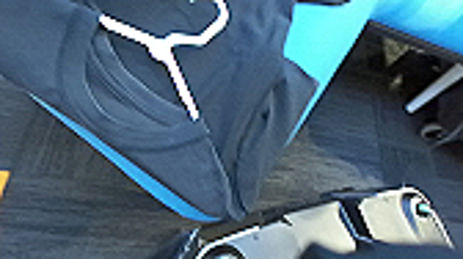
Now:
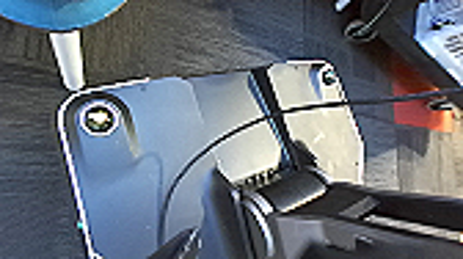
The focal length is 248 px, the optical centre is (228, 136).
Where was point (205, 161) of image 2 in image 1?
out of view
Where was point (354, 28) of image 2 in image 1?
[432, 131]
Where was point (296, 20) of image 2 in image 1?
[368, 127]
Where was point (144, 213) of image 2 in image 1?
out of view
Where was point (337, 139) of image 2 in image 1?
out of view
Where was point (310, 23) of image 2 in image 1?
[382, 128]
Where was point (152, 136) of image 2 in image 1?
out of view
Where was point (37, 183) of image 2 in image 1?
out of view
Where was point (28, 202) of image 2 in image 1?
out of view
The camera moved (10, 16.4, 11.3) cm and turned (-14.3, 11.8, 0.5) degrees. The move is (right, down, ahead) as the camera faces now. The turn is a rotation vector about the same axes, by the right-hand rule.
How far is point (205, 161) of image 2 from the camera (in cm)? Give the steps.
Match in image 1: out of view, so can't triangulate
Depth by eye ≈ 46.1 cm
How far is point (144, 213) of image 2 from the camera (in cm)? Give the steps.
Match in image 1: out of view, so can't triangulate
Depth by eye ≈ 40.3 cm
